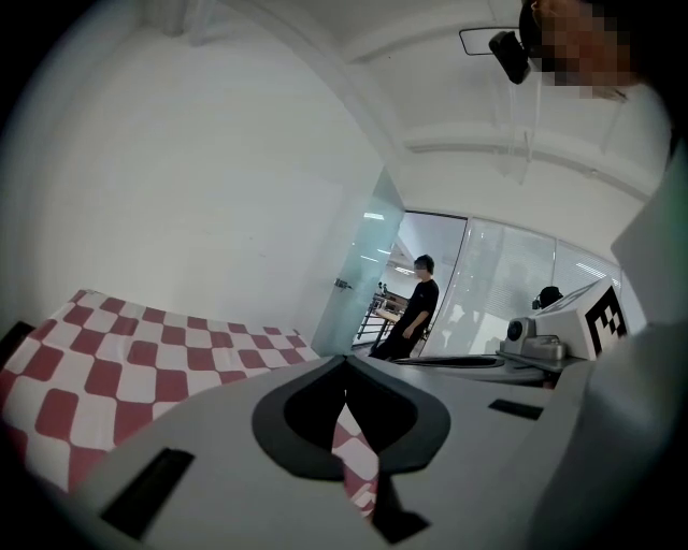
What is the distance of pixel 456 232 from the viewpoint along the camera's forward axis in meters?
1.880

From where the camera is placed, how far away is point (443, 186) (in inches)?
74.61

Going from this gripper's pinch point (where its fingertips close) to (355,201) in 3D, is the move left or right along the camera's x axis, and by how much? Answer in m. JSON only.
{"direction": "right", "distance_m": 0.099}

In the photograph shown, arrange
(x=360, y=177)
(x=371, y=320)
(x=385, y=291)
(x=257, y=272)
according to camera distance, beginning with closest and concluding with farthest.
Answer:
(x=257, y=272)
(x=360, y=177)
(x=385, y=291)
(x=371, y=320)

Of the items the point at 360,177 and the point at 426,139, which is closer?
the point at 360,177

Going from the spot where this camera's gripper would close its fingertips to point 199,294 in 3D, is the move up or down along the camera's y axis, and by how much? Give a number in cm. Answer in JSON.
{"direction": "down", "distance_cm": 6.4}

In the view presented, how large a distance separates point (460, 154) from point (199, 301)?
11.348 feet

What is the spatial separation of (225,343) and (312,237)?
1.052 m

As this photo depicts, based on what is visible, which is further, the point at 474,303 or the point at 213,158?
the point at 474,303

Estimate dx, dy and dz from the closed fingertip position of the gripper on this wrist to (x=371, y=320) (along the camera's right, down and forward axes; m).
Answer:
(0.525, 0.836, 3.008)

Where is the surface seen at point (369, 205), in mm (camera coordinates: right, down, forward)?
(261, -739, 1617)

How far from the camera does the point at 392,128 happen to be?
6.097 feet

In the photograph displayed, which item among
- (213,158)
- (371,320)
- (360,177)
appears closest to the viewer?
(213,158)

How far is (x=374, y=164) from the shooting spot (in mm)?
1539

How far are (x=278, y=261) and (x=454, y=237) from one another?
6.958 ft

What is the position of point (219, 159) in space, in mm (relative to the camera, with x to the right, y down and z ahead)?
(-709, -665, 670)

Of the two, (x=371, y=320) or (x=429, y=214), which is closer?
(x=429, y=214)

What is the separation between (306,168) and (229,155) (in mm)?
552

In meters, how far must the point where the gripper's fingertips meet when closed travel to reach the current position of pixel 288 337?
0.581

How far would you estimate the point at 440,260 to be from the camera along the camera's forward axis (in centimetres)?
201.4

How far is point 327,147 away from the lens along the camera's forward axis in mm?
1125

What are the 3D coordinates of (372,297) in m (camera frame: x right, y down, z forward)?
(0.378, 0.288, 2.156)

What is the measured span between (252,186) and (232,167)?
0.550 feet

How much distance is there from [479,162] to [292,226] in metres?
2.652

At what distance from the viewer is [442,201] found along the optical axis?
1883 mm

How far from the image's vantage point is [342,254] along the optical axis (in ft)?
5.234

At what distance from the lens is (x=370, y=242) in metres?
1.794
